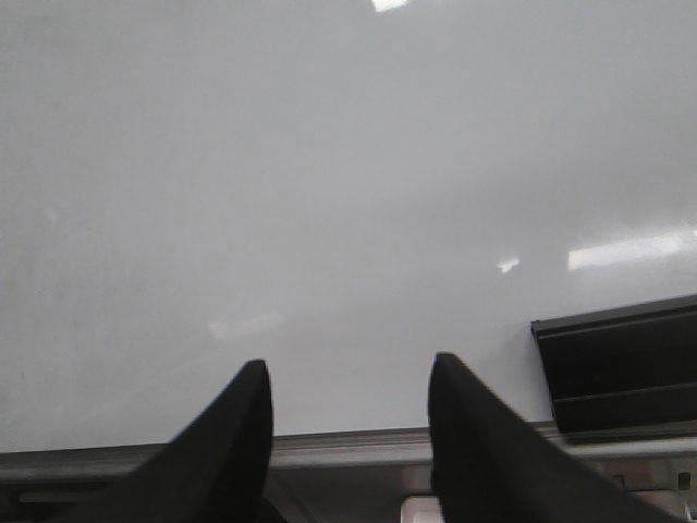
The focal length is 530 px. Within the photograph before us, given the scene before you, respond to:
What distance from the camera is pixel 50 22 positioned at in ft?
1.242

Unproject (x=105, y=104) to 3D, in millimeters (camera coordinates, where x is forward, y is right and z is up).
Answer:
(365, -168, 99)

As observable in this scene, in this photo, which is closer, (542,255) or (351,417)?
(542,255)

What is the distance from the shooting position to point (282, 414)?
326 mm

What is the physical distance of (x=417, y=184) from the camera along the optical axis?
0.959 feet

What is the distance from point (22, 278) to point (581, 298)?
383mm

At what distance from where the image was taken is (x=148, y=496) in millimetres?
67

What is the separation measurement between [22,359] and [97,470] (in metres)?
0.104

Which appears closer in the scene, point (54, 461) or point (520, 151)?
point (520, 151)

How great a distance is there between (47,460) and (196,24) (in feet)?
1.064

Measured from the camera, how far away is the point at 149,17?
34.8 centimetres

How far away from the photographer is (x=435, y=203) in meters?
0.289

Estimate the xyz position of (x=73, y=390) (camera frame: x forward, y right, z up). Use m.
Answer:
(0.385, -0.200, -0.101)

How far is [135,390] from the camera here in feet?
1.199

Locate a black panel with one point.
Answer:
(615, 365)

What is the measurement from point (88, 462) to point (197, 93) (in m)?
0.265

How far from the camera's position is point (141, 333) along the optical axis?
362mm

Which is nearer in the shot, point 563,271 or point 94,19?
point 563,271
